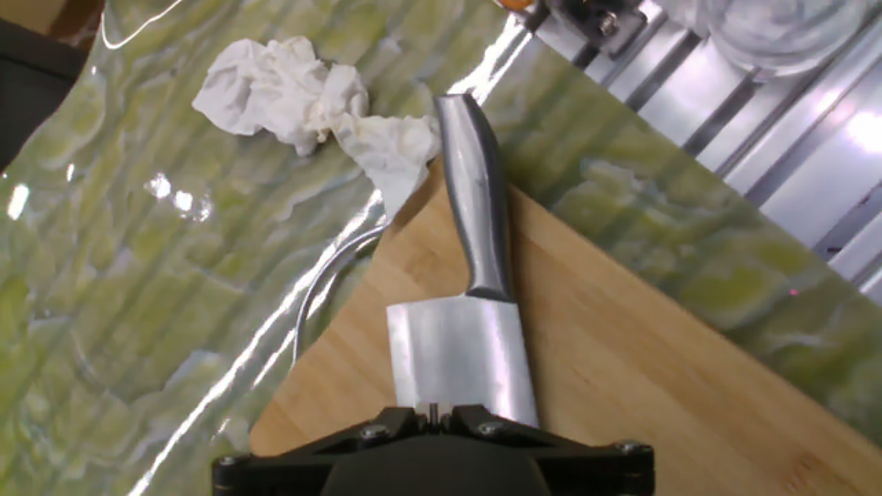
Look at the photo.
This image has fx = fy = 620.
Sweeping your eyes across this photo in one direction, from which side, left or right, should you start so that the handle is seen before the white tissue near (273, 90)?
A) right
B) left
A

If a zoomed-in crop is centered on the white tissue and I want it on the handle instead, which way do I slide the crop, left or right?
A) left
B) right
B

